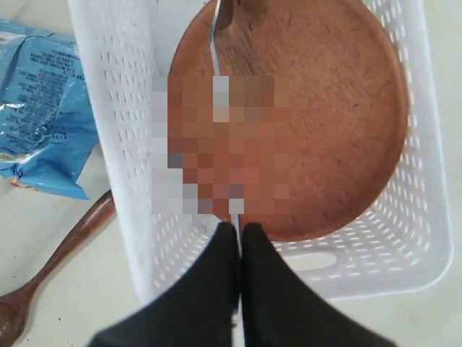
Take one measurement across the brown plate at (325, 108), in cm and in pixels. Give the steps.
True size: about 14.3 cm
Edges: (167, 121), (407, 121)
Size in the image = 407 - 167 = 240 px
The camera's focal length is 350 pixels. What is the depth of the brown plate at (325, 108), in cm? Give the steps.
Distance from the camera = focal length * true size / size in the image = 350 * 14.3 / 240 = 20.9 cm
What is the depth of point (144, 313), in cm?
6.4
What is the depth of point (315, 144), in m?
0.202
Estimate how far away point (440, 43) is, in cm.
22.6
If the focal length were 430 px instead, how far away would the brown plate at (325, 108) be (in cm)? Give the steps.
Distance from the camera = focal length * true size / size in the image = 430 * 14.3 / 240 = 25.6 cm
